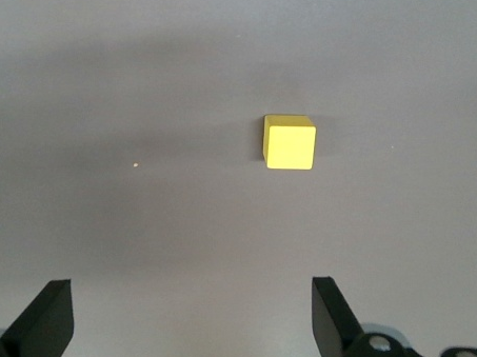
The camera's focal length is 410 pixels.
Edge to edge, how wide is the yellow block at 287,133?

I'd estimate 55 mm.

